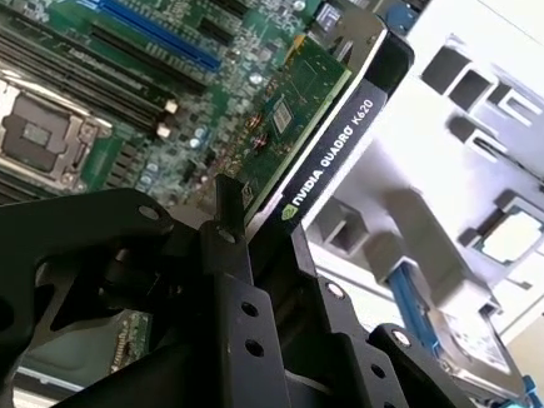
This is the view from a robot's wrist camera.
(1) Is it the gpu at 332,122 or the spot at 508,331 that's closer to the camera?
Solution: The gpu at 332,122
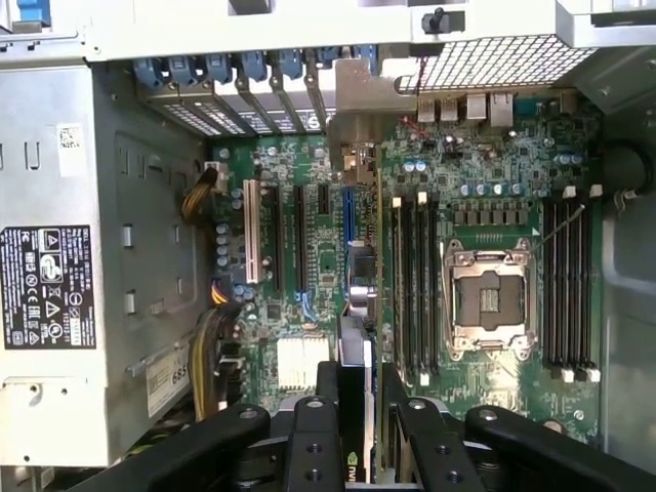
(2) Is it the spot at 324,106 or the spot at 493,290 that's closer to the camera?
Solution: The spot at 324,106
